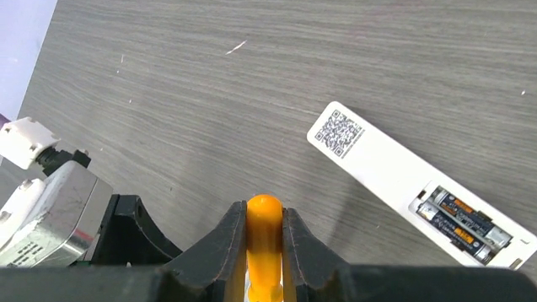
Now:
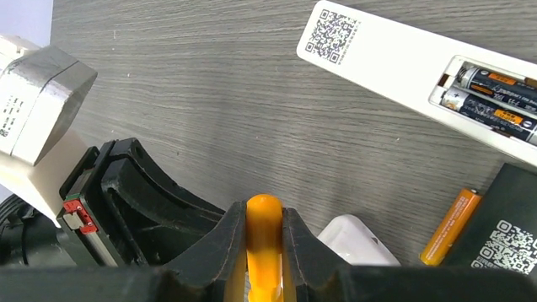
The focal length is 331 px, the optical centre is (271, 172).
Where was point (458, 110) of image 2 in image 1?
[429, 220]
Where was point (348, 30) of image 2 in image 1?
[354, 133]
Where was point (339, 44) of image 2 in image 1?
[344, 142]
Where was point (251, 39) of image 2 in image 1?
[263, 107]
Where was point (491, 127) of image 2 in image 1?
[450, 240]
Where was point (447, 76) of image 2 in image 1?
[424, 192]
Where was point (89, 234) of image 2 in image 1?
hidden
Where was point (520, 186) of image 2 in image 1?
hidden
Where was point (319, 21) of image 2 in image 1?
[331, 118]
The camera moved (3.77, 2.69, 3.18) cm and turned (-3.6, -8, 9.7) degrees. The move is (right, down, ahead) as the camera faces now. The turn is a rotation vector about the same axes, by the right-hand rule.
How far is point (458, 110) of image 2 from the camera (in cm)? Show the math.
In image 1: (429, 220)
Lens distortion: small
With the camera's turn undone = (429, 220) rotated by (3.6, 8, -9.7) degrees = (494, 169)
Parallax in y = 169 − 110 = 59 px
Pixels from centre = 169 − 172 = -3 px
Depth = (focal length × move down − pixels from centre × move ahead) ÷ parallax = (331 × 2.69 − (-3) × 3.18) ÷ 59 = (890.39 − (-9.54)) ÷ 59 = 899.93 ÷ 59 = 15.3 cm
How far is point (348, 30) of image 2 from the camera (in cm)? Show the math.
In image 1: (354, 133)
Lens distortion: small
With the camera's turn undone = (354, 133) rotated by (3.6, 8, -9.7) degrees = (396, 91)
Parallax in y = 91 − 30 = 61 px
Pixels from centre = 91 − 172 = -81 px
Depth = (focal length × move down − pixels from centre × move ahead) ÷ parallax = (331 × 2.69 − (-81) × 3.18) ÷ 61 = (890.39 − (-257.58)) ÷ 61 = 1147.97 ÷ 61 = 18.8 cm
